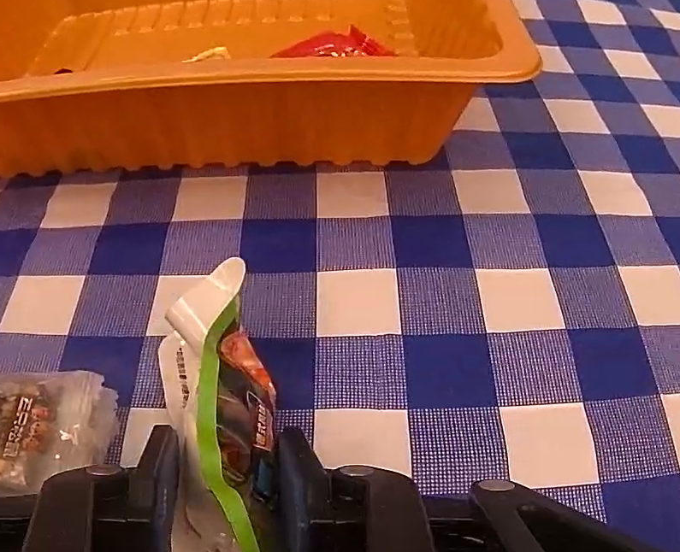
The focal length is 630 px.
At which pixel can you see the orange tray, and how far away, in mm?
(195, 109), 226 mm

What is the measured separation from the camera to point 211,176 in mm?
260

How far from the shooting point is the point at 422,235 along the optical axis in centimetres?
23.6

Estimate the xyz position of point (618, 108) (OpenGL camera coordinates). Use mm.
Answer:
(143, 83, -295)

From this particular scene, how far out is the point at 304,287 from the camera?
220mm

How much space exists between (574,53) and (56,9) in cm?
31.4

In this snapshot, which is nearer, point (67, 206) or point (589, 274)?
point (589, 274)

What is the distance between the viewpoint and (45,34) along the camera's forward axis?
13.56 inches

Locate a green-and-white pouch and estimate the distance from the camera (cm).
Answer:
[225, 391], 12.9 cm

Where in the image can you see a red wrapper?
[332, 45]

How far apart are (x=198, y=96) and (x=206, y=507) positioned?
0.149m

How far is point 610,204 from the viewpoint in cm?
24.8

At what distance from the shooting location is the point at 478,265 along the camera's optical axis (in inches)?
8.91

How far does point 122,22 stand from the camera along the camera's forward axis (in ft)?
1.163

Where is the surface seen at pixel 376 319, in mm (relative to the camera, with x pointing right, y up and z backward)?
(12, -14, -211)

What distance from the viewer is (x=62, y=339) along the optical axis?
0.204m

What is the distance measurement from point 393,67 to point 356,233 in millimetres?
65

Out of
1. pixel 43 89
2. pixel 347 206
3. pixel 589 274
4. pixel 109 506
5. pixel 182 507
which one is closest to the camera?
pixel 109 506

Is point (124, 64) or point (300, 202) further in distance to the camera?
point (124, 64)
